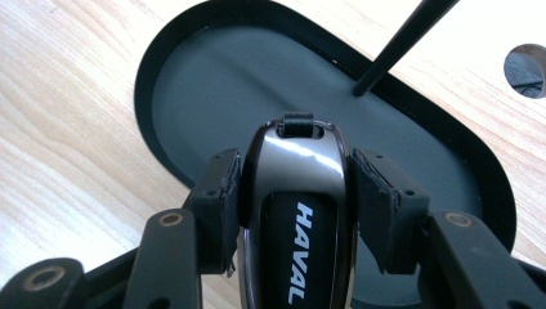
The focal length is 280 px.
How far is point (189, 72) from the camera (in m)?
0.24
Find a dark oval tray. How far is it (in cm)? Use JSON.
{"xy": [244, 63], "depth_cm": 24.0}
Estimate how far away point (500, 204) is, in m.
0.21
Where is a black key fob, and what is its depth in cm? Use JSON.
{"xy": [296, 205], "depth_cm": 8.4}
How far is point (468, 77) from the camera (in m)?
0.24
